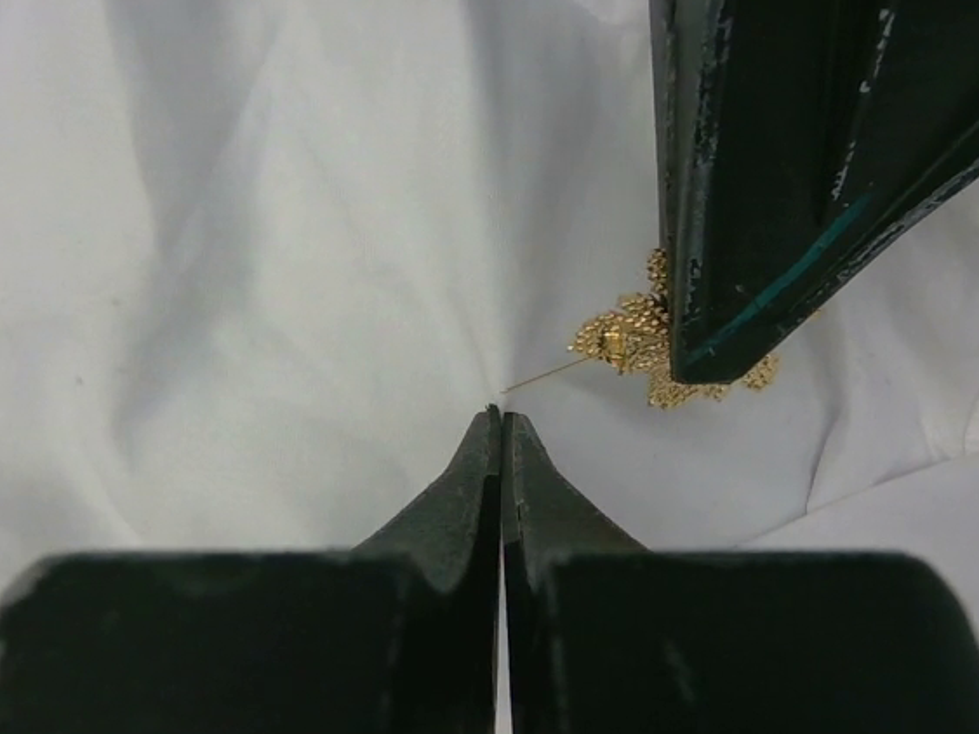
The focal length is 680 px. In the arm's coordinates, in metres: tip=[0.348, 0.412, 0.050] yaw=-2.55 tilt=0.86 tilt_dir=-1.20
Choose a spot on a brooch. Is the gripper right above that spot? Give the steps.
Brooch: at (628, 340)
Going straight down, the gripper lands at: (478, 421)
Gap right in the image ≈ 0.020 m
Gap up in the image ≈ 0.021 m
Image right, in the arm's axes = (cos(yaw), sin(yaw)) = (cos(-2.55), sin(-2.55)) = (-0.830, -0.558)
Image up, in the arm's axes = (-sin(yaw), cos(yaw)) = (0.558, -0.830)
Move = gap right · image right + gap up · image up = 0.020 · (-0.830, -0.558) + 0.021 · (0.558, -0.830) = (-0.005, -0.029) m
New position = tip + move = (0.348, 0.412) + (-0.005, -0.029) = (0.343, 0.383) m
Length of the move = √((-0.005)² + (-0.029)²) = 0.029 m
Lined up (within 0.02 m)? 0.029 ≥ 0.02, so no
